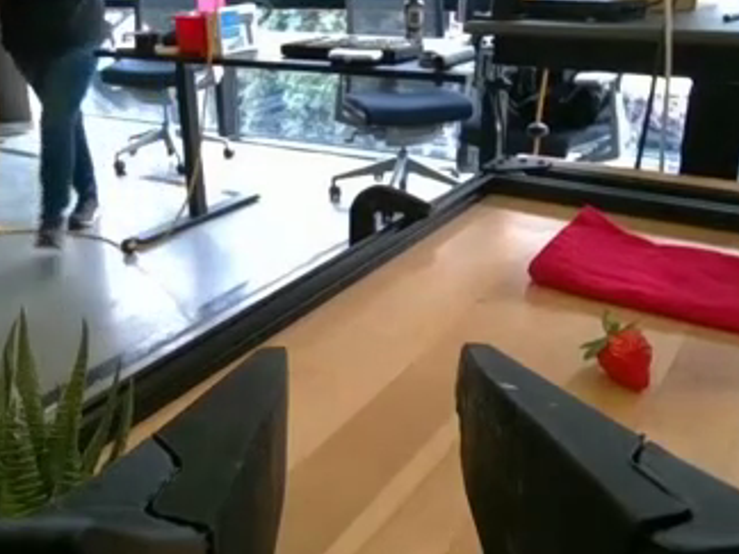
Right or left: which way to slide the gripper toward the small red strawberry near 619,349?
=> Right
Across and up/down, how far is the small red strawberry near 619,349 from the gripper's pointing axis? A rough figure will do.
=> 18 centimetres to the right; 16 centimetres down
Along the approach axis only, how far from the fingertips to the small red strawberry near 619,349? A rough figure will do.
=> 32 centimetres
